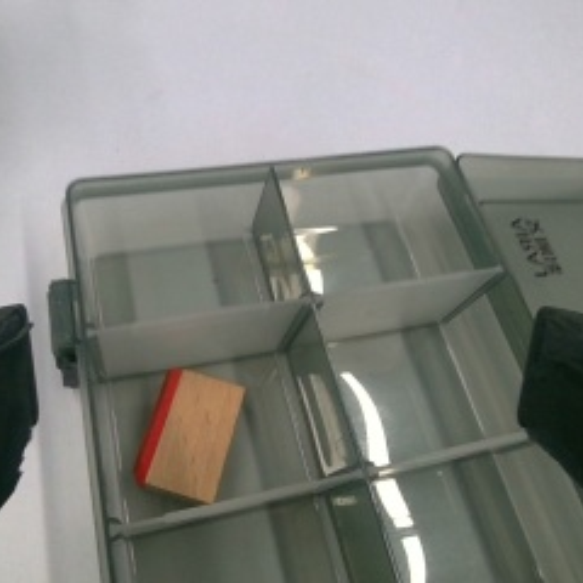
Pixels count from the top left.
**Of the two upright gridlines in a rule-of-thirds overlay, which one, right or left, is more distant from the small wooden block at (195,436)?**
Right

**Does a leftward nudge carry the box at (81,244) away from the centre or toward the centre of the image?**
Away from the centre

**If the left and right halves of the photo were swapped, would the small wooden block at (195,436) end up in the left half?**
No

**Which way should the wrist camera pan, left or right, to bring the box at (81,244) to the middle of the image?**
Left

